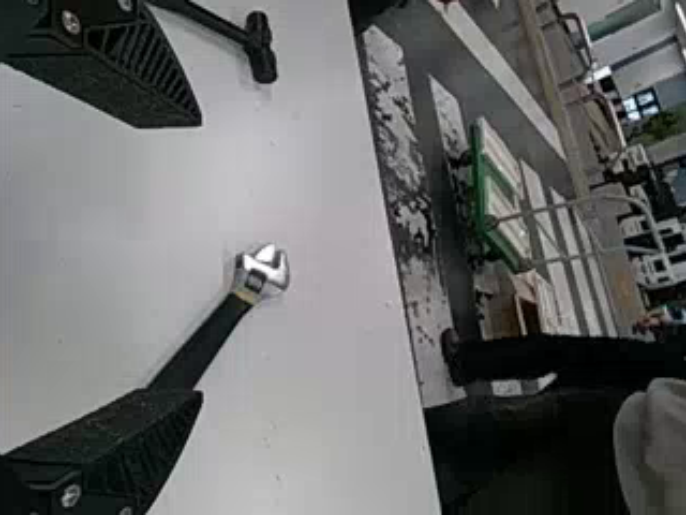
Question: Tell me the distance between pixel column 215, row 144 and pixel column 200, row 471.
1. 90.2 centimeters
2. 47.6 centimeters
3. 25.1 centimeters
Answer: 3

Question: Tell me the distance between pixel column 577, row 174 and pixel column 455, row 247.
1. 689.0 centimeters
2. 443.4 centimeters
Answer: 2

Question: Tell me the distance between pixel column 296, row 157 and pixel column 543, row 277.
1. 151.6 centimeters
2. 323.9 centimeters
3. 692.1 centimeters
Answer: 2

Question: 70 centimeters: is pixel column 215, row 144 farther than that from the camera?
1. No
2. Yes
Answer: 1

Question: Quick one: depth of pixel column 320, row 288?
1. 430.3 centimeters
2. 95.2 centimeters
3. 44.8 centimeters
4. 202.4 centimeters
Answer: 3

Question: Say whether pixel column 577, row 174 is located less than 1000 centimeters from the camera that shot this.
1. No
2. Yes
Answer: 2

